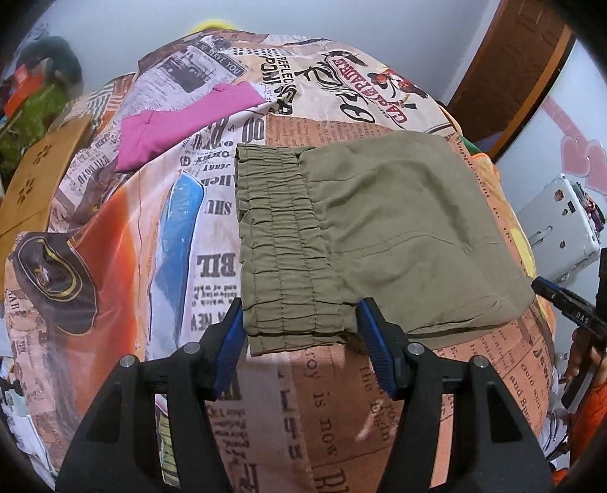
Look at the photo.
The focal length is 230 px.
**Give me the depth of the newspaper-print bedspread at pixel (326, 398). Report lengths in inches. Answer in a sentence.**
From the lens, the newspaper-print bedspread at pixel (326, 398) is about 4.3 inches away.

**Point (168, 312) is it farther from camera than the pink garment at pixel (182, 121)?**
No

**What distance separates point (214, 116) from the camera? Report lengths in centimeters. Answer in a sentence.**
The distance from the camera to point (214, 116) is 27.5 centimeters.

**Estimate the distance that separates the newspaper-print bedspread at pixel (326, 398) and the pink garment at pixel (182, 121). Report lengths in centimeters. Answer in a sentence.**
Going straight from the newspaper-print bedspread at pixel (326, 398) to the pink garment at pixel (182, 121) covers 38.6 centimeters.

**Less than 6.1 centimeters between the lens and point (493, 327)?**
No

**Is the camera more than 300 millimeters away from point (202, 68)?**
Yes

